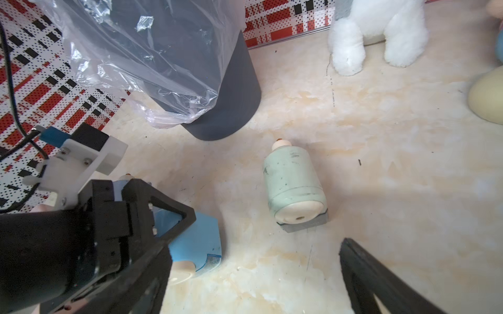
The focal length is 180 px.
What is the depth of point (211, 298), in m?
0.222
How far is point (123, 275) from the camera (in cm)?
7.0
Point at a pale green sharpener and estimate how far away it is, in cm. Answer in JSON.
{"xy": [295, 187], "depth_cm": 16.1}
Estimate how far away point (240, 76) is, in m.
0.313
